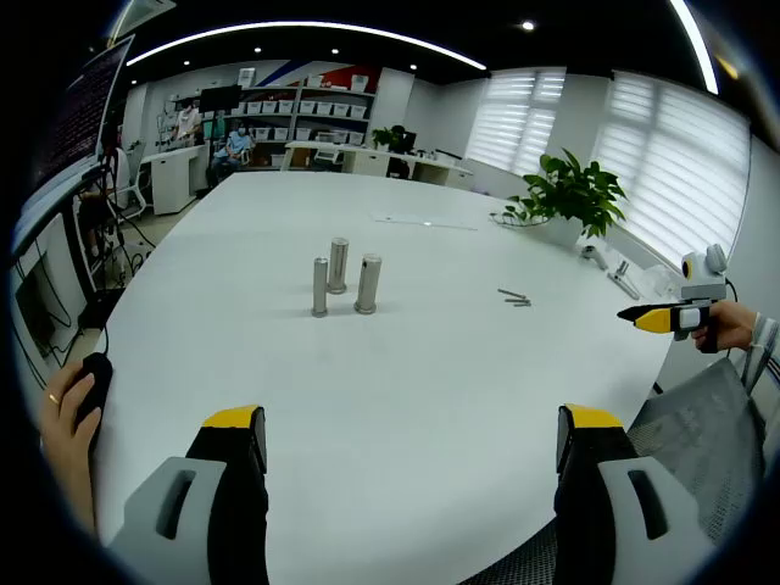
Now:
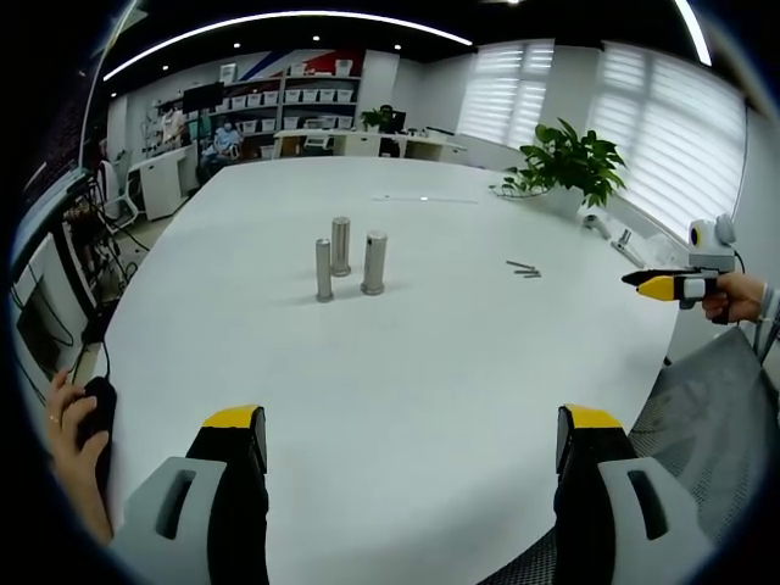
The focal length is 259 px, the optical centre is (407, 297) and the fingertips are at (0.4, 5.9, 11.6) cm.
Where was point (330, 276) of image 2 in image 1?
[326, 293]
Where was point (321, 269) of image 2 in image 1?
[317, 286]
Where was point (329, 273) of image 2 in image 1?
[325, 290]
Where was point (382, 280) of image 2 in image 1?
[374, 301]
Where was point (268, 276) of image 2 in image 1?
[268, 288]
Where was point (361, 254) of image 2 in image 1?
[357, 274]
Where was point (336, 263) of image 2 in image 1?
[333, 281]
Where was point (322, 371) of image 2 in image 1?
[314, 382]
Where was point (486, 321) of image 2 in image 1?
[476, 346]
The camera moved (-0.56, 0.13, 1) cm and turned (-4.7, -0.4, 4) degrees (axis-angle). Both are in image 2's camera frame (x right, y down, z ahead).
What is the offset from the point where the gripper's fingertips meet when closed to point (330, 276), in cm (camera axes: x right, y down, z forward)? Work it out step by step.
Match in image 1: (326, 293)
Lens distortion: small
Corrected for the turn = (326, 293) rotated by (4.7, 0.4, -4) degrees = (327, 277)
Shift in x = 327 - 330 = -3 px, too small to triangulate
Depth ~ 24.6 cm
Right of the camera ~ -7.6 cm
Down from the camera ~ -2.1 cm
Offset = (right, down, depth) - fingertips = (-7.6, -2.1, 24.6) - (0.4, 5.9, 11.6) = (-8.0, -8.0, 13.0) cm
Between the fingers? no
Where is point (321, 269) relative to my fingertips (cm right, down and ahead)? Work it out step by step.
Match in image 1: (317, 286)
Lens distortion: small
Corrected for the turn = (317, 286) rotated by (4.7, 0.4, -4) degrees = (317, 271)
Shift in x = 317 - 321 = -4 px, too small to triangulate
Depth ~ 23.4 cm
Right of the camera ~ -8.2 cm
Down from the camera ~ -2.6 cm
Offset = (right, down, depth) - fingertips = (-8.2, -2.6, 23.4) - (0.4, 5.9, 11.6) = (-8.6, -8.5, 11.8) cm
Between the fingers? no
